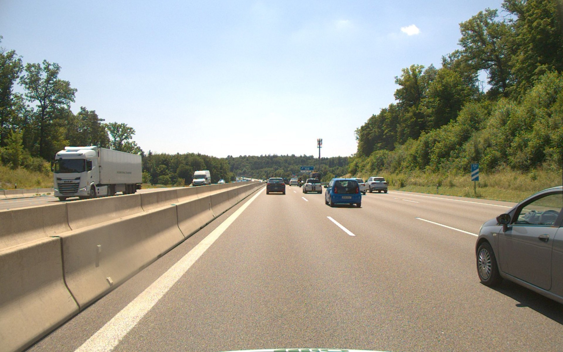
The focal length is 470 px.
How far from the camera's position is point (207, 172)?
73.9 meters

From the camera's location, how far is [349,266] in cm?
812

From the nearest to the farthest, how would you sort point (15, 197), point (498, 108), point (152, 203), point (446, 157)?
point (152, 203)
point (15, 197)
point (498, 108)
point (446, 157)

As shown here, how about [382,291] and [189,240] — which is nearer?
[382,291]

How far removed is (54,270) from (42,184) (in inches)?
2448

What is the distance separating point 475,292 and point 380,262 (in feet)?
7.81

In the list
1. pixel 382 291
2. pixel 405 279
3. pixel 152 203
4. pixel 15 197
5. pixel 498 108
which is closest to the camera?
pixel 382 291

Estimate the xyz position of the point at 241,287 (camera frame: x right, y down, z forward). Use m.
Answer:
(-0.63, 1.52, 6.62)

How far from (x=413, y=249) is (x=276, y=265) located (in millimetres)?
3545

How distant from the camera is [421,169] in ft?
224

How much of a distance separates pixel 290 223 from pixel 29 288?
11502 mm

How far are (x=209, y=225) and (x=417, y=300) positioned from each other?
9.73m

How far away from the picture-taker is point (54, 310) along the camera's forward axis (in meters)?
4.70

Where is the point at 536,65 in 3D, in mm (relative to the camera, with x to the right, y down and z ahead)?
(33719, -13782, 63730)

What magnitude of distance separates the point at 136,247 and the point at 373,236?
667 centimetres

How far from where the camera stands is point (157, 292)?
246 inches

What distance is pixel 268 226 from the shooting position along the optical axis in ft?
48.1

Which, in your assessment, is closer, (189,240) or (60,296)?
(60,296)

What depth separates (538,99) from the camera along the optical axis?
44473 mm

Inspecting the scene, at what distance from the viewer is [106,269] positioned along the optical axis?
20.8 feet

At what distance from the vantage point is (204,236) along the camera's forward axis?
478 inches

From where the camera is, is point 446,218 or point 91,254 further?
point 446,218

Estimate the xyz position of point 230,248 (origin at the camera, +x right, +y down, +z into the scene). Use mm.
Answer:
(-1185, 1540, 10125)
